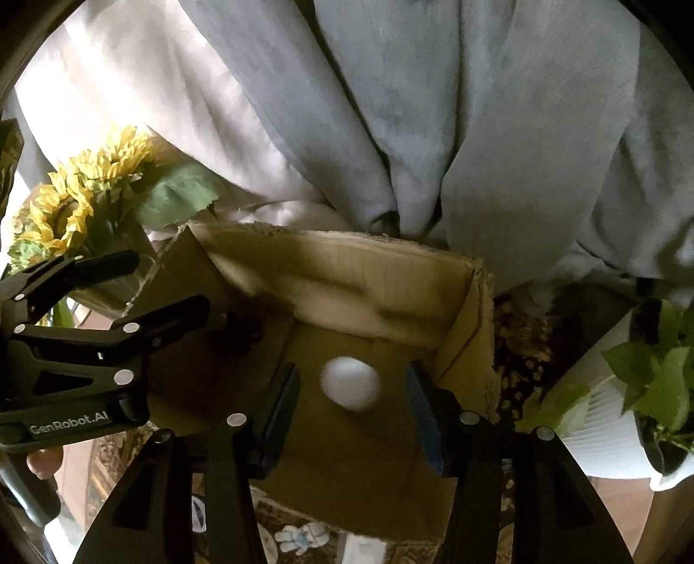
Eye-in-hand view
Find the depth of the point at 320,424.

roughly 23.0 centimeters

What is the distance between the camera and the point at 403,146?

roughly 16.4 centimeters

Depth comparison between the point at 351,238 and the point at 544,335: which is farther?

the point at 544,335

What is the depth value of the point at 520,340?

roughly 24.4 centimeters

